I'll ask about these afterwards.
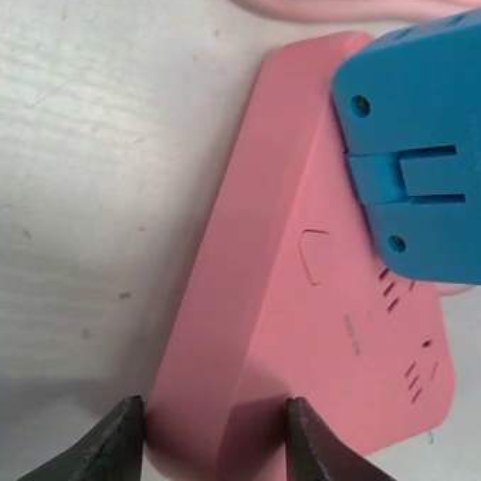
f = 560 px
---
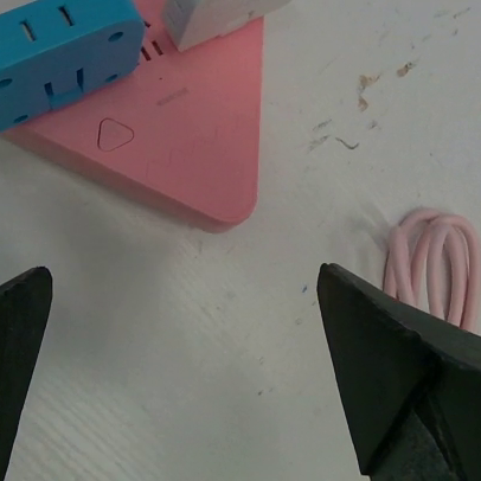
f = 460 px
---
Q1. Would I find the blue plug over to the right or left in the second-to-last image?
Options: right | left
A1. right

